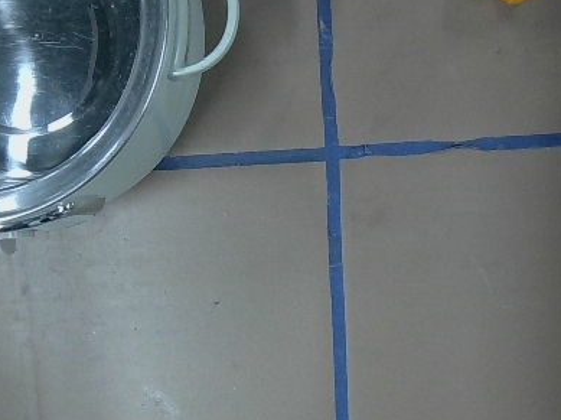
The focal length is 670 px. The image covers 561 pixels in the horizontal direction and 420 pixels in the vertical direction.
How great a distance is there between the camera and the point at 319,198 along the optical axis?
0.502 meters

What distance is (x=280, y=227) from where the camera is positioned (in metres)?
0.505

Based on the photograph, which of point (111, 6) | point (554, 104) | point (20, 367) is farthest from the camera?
point (20, 367)

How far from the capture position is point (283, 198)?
0.503 metres

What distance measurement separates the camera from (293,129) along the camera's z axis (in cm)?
49.8

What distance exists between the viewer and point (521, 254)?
1.641ft

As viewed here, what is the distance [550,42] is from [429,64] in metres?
0.087

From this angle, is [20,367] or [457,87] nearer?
[457,87]

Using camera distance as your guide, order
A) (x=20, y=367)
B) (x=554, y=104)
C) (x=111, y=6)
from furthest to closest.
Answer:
(x=20, y=367)
(x=554, y=104)
(x=111, y=6)

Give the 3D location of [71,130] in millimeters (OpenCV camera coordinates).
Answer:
(-143, -54, 456)

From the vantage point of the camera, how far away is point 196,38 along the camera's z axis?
427 millimetres

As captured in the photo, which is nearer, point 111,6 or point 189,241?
point 111,6

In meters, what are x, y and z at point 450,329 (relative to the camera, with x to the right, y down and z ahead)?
(0.130, 0.092, 0.508)

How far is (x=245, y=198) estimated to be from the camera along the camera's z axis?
0.504m

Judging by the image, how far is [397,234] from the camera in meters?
0.502

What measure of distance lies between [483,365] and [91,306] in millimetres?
307

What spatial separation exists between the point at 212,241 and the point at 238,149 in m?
0.073

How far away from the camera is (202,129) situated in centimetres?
50.1

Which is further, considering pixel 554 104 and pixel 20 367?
pixel 20 367

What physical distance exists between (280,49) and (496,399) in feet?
1.026

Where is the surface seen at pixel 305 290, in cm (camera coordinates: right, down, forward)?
(1.9, 6.2, 50.9)

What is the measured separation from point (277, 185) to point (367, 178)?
0.220 feet

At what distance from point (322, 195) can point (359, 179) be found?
0.030 m
